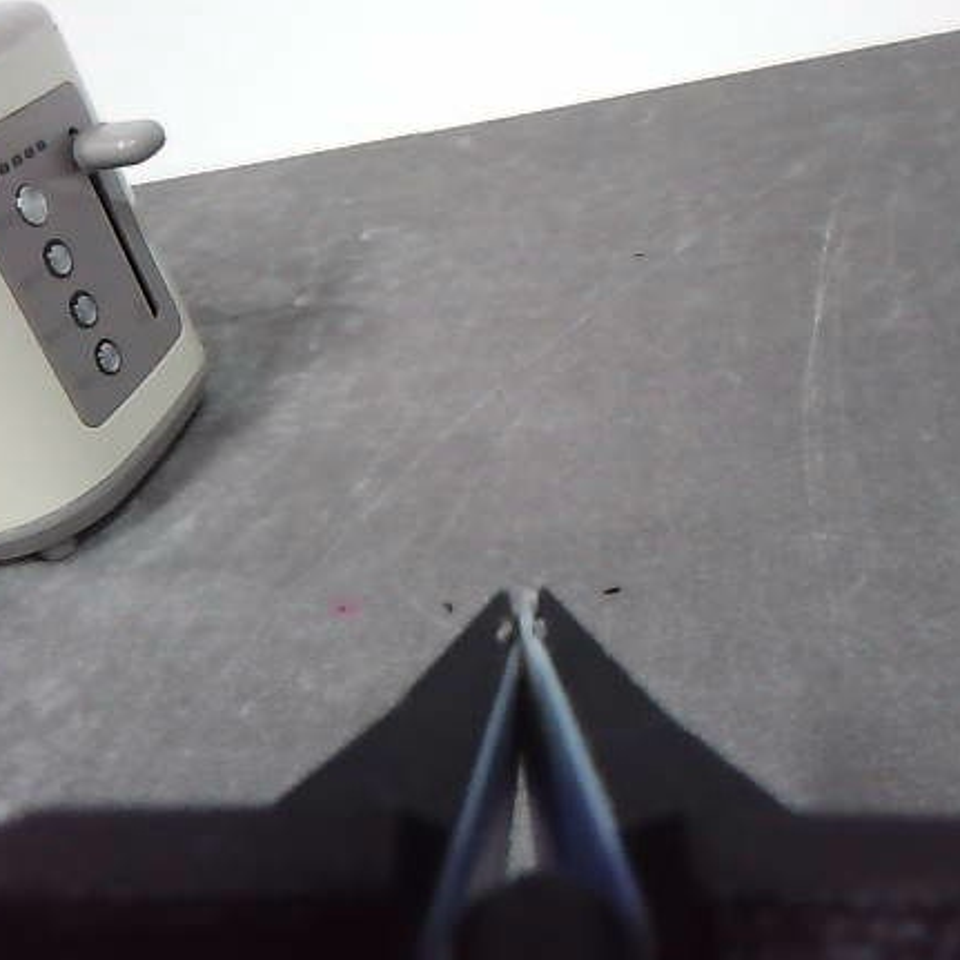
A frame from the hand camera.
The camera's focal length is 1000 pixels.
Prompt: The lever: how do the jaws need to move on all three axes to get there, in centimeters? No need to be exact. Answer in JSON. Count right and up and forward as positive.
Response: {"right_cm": -15, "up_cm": 4, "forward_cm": 27}

